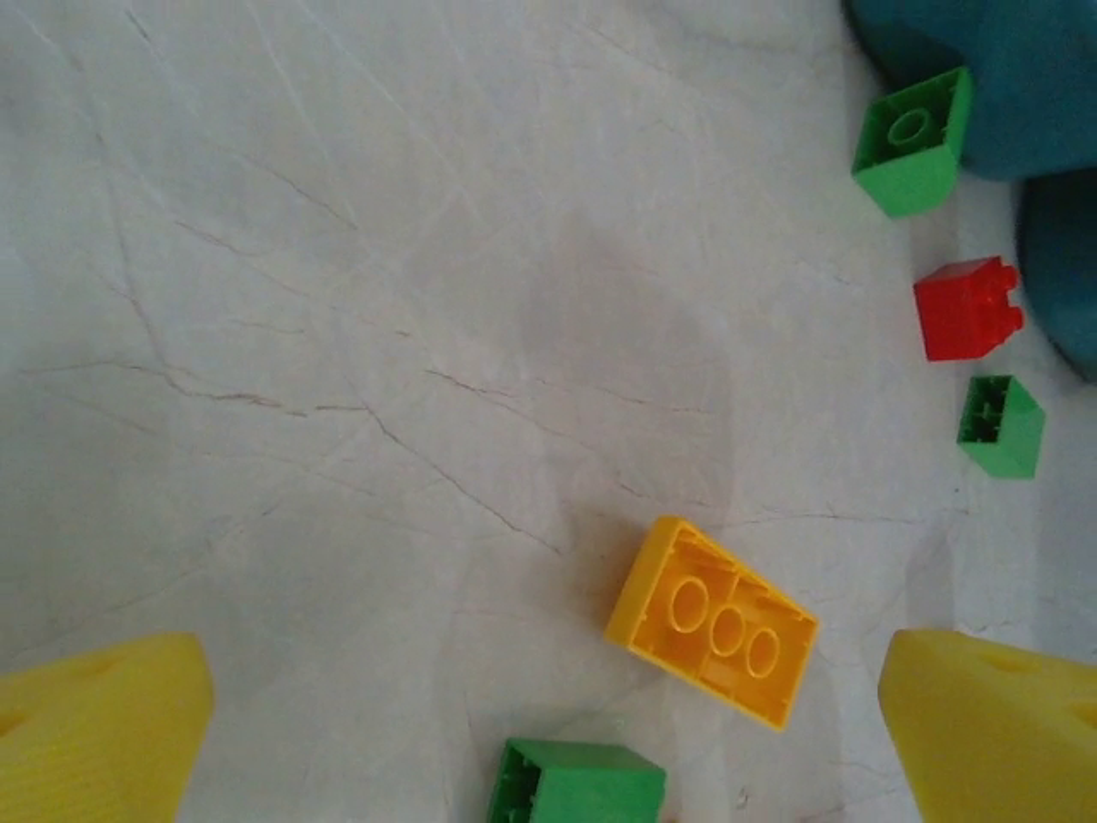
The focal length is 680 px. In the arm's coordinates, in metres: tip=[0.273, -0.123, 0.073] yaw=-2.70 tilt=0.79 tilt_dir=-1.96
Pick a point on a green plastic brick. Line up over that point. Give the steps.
Green plastic brick: at (573, 787)
Where the gripper would land: (382, 597)
Error right in the picture: about 0.038 m
Error up in the picture: about -0.043 m
Picture right, in the arm's axes = (cos(yaw), sin(yaw)) = (cos(-2.70), sin(-2.70)) = (-0.904, -0.427)
Picture up, in the arm's axes = (-sin(yaw), cos(yaw)) = (0.427, -0.904)
Move = error right * picture right + error up * picture up = 0.038 * (-0.904, -0.427) + (-0.043) * (0.427, -0.904) = (-0.053, 0.023) m
New position = tip + move = (0.273, -0.123) + (-0.053, 0.023) = (0.220, -0.100) m
Distance to move = sqrt((-0.053)^2 + 0.023^2) = 0.058 m
Lined up to begin with (within 0.02 m)? 0.058 >= 0.02, so no
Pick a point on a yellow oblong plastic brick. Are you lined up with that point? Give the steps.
Yellow oblong plastic brick: at (715, 621)
Where the gripper would land: (382, 597)
Error right in the picture: about 0.080 m
Error up in the picture: about -0.013 m
Picture right, in the arm's axes = (cos(yaw), sin(yaw)) = (cos(-2.70), sin(-2.70)) = (-0.904, -0.427)
Picture up, in the arm's axes = (-sin(yaw), cos(yaw)) = (0.427, -0.904)
Move = error right * picture right + error up * picture up = 0.080 * (-0.904, -0.427) + (-0.013) * (0.427, -0.904) = (-0.078, -0.022) m
New position = tip + move = (0.273, -0.123) + (-0.078, -0.022) = (0.195, -0.145) m
Distance to move = sqrt((-0.078)^2 + (-0.022)^2) = 0.081 m
Lined up (within 0.02 m)? 0.081 >= 0.02, so no
